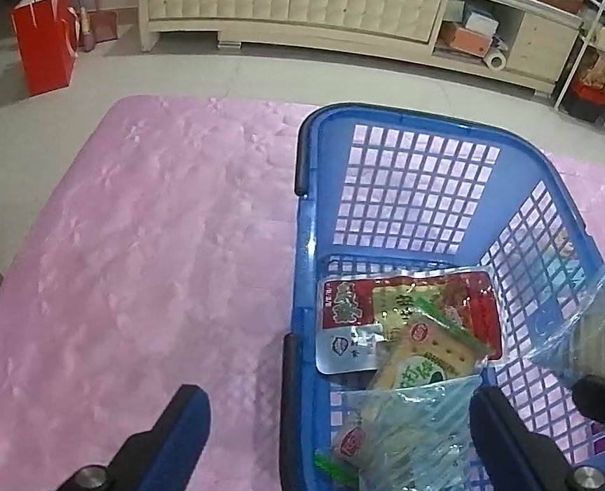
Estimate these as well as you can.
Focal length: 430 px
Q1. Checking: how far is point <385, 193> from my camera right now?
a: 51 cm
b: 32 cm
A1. b

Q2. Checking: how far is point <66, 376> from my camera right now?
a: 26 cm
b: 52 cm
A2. a

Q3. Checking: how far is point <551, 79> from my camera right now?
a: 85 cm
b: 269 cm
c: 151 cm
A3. c

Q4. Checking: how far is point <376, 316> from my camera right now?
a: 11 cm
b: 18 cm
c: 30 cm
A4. c

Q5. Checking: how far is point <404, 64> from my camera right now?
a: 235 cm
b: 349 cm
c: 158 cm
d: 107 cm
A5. c

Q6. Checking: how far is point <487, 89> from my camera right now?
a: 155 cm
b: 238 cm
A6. a

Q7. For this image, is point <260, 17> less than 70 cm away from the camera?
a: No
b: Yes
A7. a

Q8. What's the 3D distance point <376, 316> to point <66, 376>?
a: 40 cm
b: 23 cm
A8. b

